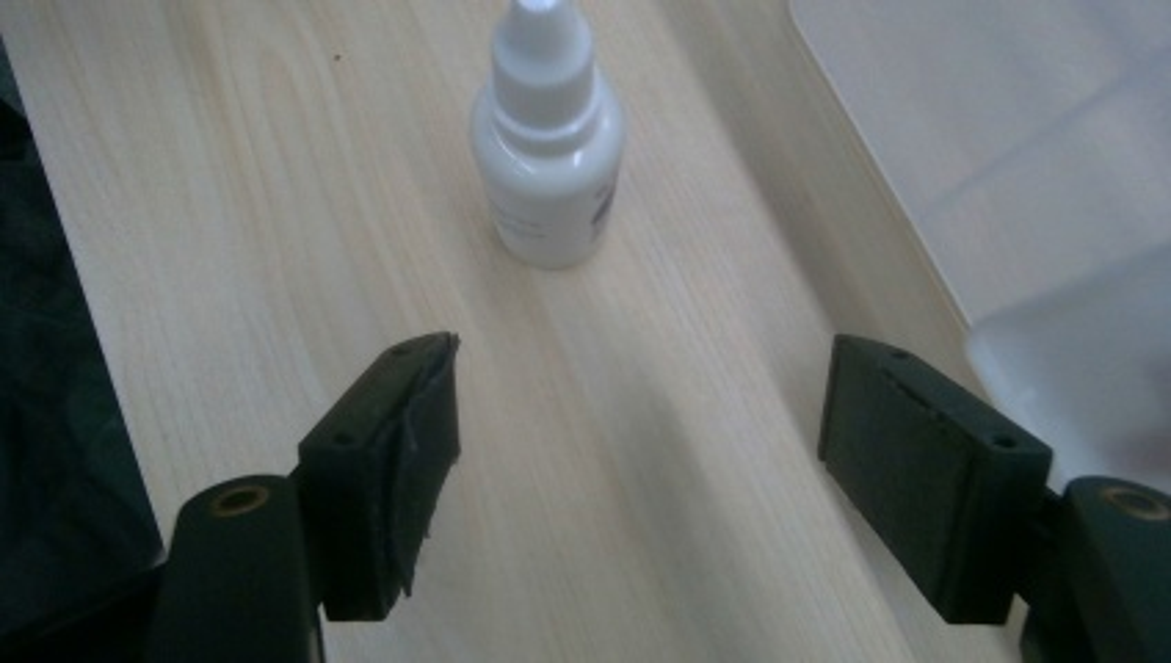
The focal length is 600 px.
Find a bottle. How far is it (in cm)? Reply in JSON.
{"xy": [548, 142], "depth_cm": 11.3}
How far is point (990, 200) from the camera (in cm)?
17.1
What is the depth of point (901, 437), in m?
0.082
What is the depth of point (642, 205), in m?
0.166
